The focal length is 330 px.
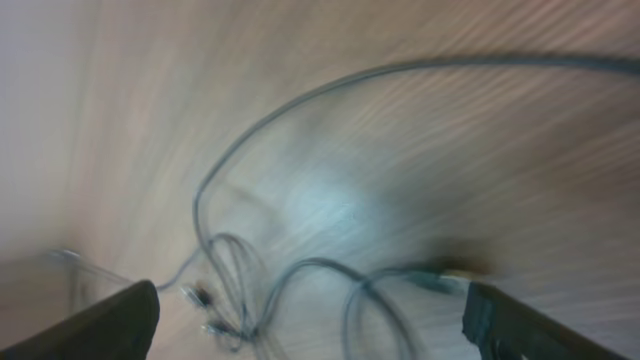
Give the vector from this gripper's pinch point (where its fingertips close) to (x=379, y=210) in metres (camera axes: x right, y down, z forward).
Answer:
(0.031, -0.019, 0.068)

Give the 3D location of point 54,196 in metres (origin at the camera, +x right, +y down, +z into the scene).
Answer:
(-0.577, 0.038, 0.706)

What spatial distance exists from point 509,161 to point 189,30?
256 mm

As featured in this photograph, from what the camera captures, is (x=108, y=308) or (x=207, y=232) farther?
(x=207, y=232)

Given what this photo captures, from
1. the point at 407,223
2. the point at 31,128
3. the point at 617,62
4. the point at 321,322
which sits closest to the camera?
the point at 617,62

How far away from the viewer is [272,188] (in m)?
0.218

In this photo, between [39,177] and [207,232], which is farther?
[39,177]

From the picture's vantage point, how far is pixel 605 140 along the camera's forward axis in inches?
3.98

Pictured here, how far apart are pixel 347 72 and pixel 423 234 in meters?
0.088

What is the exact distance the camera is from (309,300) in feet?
0.678

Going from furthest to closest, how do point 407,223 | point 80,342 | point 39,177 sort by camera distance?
point 39,177
point 407,223
point 80,342

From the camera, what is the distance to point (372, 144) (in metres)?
0.160

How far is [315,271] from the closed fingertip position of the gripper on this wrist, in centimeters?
10.7

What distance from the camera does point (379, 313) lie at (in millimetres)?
170

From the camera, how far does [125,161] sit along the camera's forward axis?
413mm

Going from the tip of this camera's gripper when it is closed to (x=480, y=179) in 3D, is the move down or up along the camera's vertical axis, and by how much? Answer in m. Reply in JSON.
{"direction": "up", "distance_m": 0.035}

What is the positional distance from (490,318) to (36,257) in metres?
1.139

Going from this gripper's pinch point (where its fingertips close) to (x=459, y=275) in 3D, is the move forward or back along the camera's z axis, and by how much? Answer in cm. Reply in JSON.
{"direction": "forward", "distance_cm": 4.4}

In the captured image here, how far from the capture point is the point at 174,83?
0.968 feet

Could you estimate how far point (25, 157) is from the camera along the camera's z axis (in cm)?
57.3

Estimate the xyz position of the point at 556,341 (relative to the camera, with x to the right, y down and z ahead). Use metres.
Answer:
(0.047, 0.032, 0.063)

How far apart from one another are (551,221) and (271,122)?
157 mm

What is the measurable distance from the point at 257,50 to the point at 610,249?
20.1 cm

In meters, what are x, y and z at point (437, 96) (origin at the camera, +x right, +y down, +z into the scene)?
(0.050, -0.034, 0.135)

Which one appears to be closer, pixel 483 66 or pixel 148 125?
pixel 483 66

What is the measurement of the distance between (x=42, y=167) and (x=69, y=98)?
20.2cm

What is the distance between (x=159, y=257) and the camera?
37.6 cm
